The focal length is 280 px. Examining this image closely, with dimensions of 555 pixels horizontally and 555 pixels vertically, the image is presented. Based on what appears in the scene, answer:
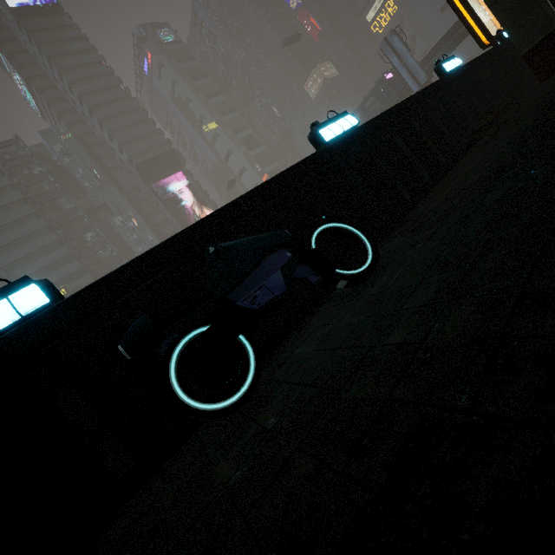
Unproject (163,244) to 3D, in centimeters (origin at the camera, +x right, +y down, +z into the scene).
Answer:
(-145, -42, 352)

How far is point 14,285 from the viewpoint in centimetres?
283

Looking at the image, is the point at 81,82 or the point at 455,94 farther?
the point at 81,82

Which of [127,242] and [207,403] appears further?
[127,242]

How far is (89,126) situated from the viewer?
58875mm

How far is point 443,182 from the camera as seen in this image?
227 inches

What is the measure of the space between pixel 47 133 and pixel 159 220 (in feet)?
84.3

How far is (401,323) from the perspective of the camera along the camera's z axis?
6.43 ft

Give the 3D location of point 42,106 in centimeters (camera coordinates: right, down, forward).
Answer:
(-5111, -3732, 6047)

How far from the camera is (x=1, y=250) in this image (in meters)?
44.1

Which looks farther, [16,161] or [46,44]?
[46,44]

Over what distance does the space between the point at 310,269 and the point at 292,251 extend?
749mm

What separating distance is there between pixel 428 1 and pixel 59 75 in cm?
9834

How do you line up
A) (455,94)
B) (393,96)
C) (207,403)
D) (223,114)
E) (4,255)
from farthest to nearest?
1. (223,114)
2. (4,255)
3. (393,96)
4. (455,94)
5. (207,403)

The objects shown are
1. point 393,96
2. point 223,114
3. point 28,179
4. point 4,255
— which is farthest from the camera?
point 223,114

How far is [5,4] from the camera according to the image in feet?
171

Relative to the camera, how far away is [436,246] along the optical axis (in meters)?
2.81

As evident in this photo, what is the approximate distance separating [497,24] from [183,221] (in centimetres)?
7529

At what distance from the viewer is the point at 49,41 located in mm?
54219

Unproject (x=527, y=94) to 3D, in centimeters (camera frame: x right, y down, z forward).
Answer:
(814, -594, 903)

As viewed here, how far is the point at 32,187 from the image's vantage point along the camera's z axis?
50.5 m

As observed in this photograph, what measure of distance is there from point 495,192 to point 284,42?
73.5m

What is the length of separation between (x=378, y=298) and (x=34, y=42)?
82.6 metres
